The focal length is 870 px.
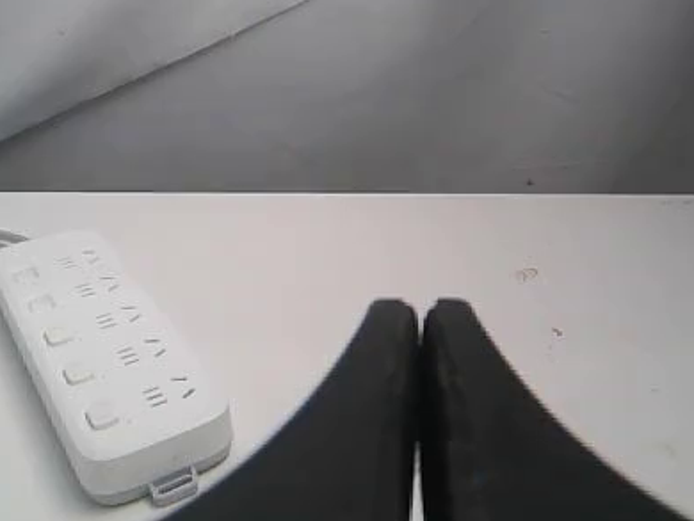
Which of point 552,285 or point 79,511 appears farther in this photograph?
point 552,285

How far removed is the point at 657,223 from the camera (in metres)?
0.66

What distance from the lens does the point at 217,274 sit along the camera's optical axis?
24.12 inches

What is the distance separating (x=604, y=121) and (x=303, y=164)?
13.74 inches

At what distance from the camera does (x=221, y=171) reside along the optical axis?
40.57 inches

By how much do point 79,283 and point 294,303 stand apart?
0.13 metres

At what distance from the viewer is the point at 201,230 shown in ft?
2.22

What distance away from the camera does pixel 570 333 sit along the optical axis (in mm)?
532

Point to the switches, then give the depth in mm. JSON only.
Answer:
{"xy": [63, 338], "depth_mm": 499}

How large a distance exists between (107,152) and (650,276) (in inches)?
26.03

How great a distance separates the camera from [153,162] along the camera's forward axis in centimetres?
102.8

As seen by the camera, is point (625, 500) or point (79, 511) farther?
point (79, 511)

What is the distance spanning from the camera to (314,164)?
1.02m

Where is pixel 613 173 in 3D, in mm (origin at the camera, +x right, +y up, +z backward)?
(309, 100, -999)

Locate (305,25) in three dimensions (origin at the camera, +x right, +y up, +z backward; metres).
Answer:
(-0.046, 0.253, -0.931)

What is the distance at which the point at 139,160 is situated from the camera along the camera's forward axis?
1.03m

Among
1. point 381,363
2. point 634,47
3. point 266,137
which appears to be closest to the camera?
point 381,363

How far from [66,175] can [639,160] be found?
664mm

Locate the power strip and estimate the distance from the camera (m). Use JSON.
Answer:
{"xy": [109, 368], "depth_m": 0.471}
